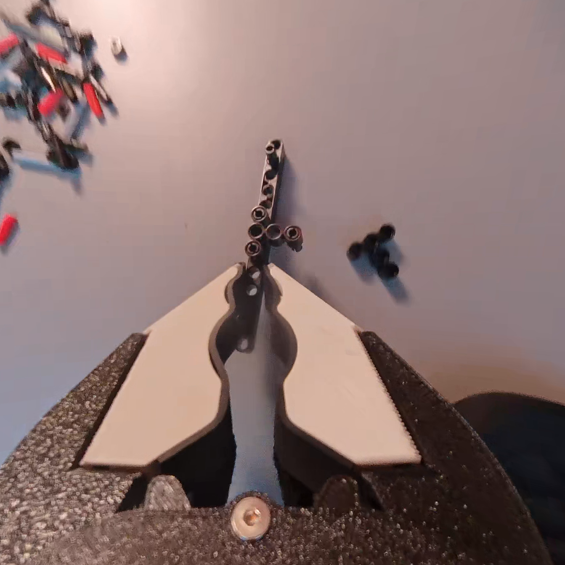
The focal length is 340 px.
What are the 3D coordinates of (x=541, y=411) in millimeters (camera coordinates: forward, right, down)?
(143, 105, 53)

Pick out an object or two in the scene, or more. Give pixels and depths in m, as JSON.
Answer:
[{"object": "grey table", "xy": [425, 75], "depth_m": 0.181}]

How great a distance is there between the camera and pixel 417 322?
0.539 feet

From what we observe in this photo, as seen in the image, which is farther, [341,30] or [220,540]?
[341,30]

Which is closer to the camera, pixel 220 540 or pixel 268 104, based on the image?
pixel 220 540

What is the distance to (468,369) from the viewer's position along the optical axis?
0.161 meters

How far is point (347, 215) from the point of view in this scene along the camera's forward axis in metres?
0.172

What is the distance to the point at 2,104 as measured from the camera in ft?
0.578

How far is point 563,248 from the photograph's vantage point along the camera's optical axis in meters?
0.168

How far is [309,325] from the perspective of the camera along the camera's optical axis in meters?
0.100

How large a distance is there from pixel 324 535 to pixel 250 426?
4.58 inches

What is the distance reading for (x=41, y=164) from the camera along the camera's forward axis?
0.573 feet

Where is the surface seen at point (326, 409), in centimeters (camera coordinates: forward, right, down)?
(7.3, 0.9, 2.8)

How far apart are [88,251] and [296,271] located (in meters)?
0.108

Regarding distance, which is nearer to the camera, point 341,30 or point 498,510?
point 498,510

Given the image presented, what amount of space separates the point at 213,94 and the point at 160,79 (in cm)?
3.0

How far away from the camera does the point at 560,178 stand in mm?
173

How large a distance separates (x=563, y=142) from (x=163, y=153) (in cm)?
19.5
